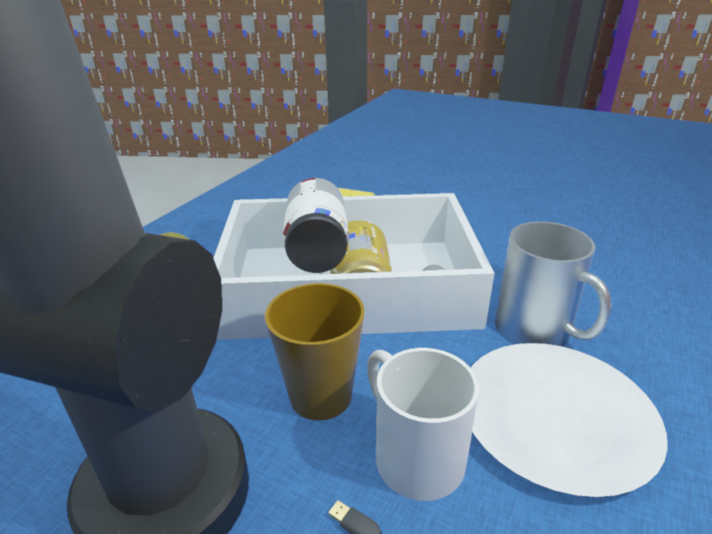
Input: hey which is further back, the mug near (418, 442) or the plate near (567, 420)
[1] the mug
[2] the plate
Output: [2] the plate
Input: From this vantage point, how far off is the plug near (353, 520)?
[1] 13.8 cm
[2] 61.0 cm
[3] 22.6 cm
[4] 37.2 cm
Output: [4] 37.2 cm
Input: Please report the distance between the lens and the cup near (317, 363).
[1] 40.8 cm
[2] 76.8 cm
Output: [1] 40.8 cm
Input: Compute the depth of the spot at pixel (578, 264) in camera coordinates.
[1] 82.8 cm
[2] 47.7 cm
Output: [2] 47.7 cm
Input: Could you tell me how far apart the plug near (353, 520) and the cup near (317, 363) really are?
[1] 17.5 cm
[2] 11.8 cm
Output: [2] 11.8 cm
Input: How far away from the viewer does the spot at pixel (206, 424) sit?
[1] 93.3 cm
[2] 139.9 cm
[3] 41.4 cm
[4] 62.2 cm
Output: [3] 41.4 cm
